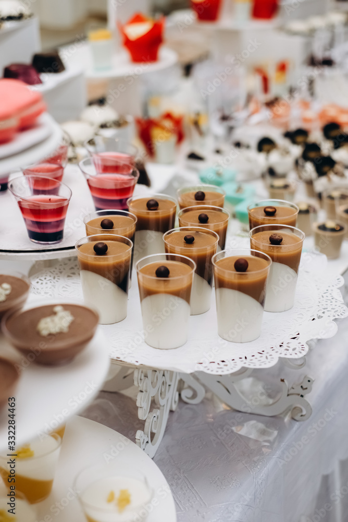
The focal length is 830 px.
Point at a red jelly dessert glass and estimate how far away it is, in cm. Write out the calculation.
Location: (41, 206)
Edge pixels: (29, 176), (56, 242)
Apparent size = sqrt((56 - 29)^2 + (242 - 176)^2) = 71 px
Real size ≈ 6.5 cm
Distance = focal length * real size / apparent size = 830 * 6.5 / 71 = 76.0 cm
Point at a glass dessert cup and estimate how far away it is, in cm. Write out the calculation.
Location: (165, 298)
Edge pixels: (165, 253), (165, 348)
Apparent size = 348 - 253 = 95 px
Real size ≈ 7.9 cm
Distance = focal length * real size / apparent size = 830 * 7.9 / 95 = 69.0 cm
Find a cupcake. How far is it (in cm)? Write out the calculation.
Location: (143, 37)
Edge pixels: (142, 14), (143, 61)
Apparent size = sqrt((143 - 142)^2 + (61 - 14)^2) = 47 px
Real size ≈ 7.3 cm
Distance = focal length * real size / apparent size = 830 * 7.3 / 47 = 128.9 cm
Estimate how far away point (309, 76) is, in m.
1.62
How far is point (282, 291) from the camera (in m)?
0.74
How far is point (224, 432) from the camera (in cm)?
81.4
